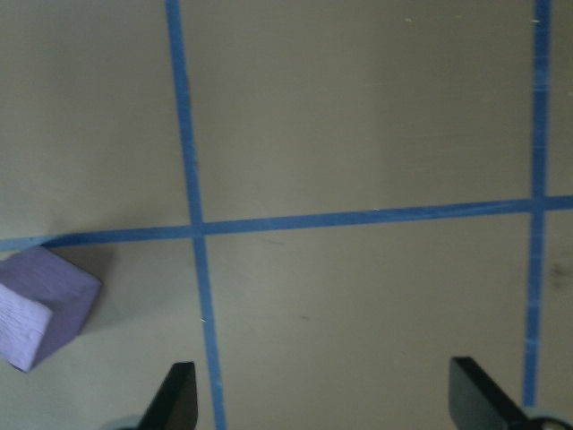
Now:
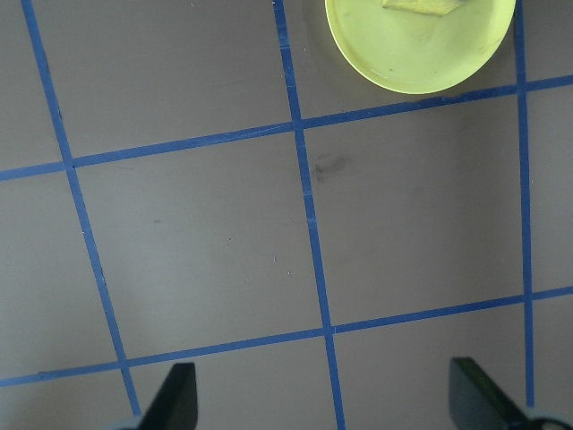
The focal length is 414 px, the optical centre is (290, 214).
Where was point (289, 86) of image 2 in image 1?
[535, 147]
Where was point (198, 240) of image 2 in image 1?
[359, 349]
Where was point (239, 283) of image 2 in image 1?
[408, 414]
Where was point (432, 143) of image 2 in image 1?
out of view
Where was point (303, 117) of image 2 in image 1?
[548, 194]
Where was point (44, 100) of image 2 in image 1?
[176, 142]
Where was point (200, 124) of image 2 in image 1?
[390, 191]
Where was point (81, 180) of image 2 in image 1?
[210, 252]
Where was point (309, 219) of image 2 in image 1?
[528, 340]
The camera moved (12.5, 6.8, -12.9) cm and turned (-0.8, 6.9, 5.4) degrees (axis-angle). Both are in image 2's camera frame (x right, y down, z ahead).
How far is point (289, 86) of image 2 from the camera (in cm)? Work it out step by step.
Match in image 1: (535, 147)
Lens distortion: small
Corrected for the turn = (535, 147) rotated by (0.8, -6.9, -5.4) degrees = (465, 126)
Shift in x = 465 − 289 = 176 px
Pixels from centre = 465 − 290 = 175 px
Depth = (focal length × move right − pixels from centre × move ahead) ÷ shift = (414 × 12.5 − 175 × (-12.9)) ÷ 176 = (5175 − (-2257.5)) ÷ 176 = 7432.5 ÷ 176 = 42.2 cm
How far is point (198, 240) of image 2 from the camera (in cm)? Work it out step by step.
Match in image 1: (359, 349)
Lens distortion: small
Corrected for the turn = (359, 349) rotated by (0.8, -6.9, -5.4) degrees = (320, 336)
Shift in x = 320 − 198 = 122 px
Pixels from centre = 320 − 290 = 30 px
Depth = (focal length × move right − pixels from centre × move ahead) ÷ shift = (414 × 12.5 − 30 × (-12.9)) ÷ 122 = (5175 − (-387)) ÷ 122 = 5562 ÷ 122 = 45.6 cm
